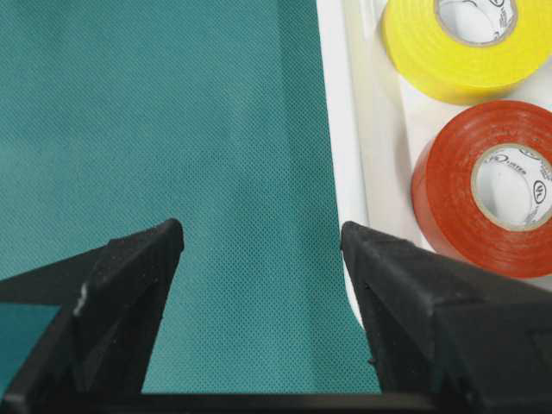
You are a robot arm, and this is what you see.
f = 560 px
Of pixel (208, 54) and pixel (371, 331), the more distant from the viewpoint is pixel (208, 54).
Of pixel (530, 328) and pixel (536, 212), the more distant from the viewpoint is pixel (536, 212).
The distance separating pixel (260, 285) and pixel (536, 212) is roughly 0.119 m.
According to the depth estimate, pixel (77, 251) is 0.233 m from the camera.
